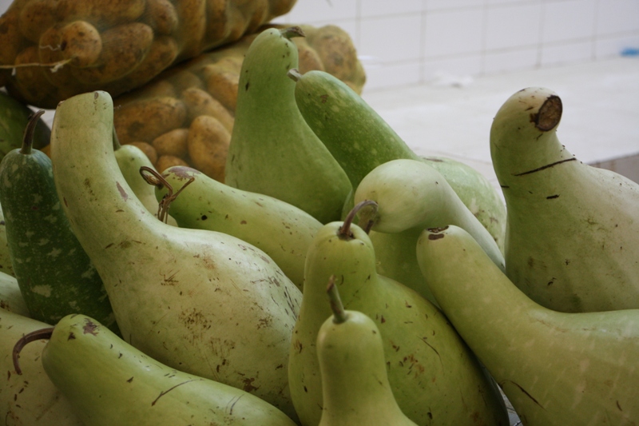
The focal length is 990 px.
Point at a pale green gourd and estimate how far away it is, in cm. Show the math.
Location: (173, 268)
Endpoints: (53, 117), (293, 415)
Size in pixels = sqrt((293 - 53)**2 + (415 - 117)**2) = 383 px
Real size ~ 31.9 cm
Depth = focal length * real size / size in pixels = 990 * 31.9 / 383 = 82.5 cm
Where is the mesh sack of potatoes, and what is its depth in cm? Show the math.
Location: (212, 97)
Endpoints: (121, 142), (351, 41)
Size in pixels = sqrt((351 - 121)**2 + (142 - 41)**2) = 251 px
Real size ~ 36.3 cm
Depth = focal length * real size / size in pixels = 990 * 36.3 / 251 = 143.2 cm
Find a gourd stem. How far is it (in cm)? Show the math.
Location: (160, 185)
Endpoints: (145, 165), (168, 219)
Size in pixels = sqrt((168 - 145)**2 + (219 - 165)**2) = 59 px
Real size ~ 5.4 cm
Depth = focal length * real size / size in pixels = 990 * 5.4 / 59 = 90.6 cm
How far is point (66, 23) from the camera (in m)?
1.35
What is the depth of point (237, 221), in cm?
95.2
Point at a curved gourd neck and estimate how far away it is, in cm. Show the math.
Location: (96, 173)
Endpoints: (69, 98), (121, 242)
Size in pixels = sqrt((121 - 69)**2 + (242 - 98)**2) = 153 px
Real size ~ 13.0 cm
Depth = focal length * real size / size in pixels = 990 * 13.0 / 153 = 84.1 cm
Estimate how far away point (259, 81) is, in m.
1.06
